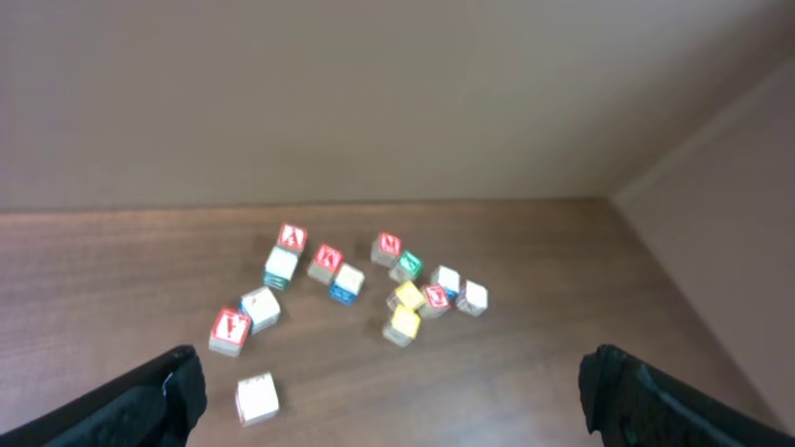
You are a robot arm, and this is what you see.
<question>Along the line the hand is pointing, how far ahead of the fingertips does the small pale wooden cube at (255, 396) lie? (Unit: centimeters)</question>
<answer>18.5 cm.</answer>
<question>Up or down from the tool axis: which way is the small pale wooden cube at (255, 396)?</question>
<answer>Down.</answer>
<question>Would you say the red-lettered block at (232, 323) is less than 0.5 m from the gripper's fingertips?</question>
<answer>Yep.</answer>
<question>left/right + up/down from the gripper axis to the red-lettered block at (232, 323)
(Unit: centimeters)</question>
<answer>Left 16.2 cm, down 18.7 cm.</answer>
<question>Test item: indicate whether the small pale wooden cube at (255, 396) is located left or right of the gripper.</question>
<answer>Left.</answer>
